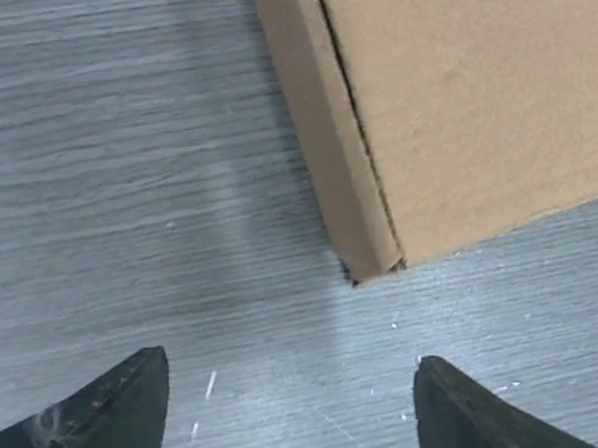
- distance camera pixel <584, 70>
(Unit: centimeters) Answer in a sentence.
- It's 16.8 centimetres away.
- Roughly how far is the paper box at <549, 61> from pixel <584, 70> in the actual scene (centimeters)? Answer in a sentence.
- My estimate is 1.0 centimetres.
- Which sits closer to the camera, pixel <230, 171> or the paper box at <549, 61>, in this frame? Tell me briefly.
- Closer: the paper box at <549, 61>
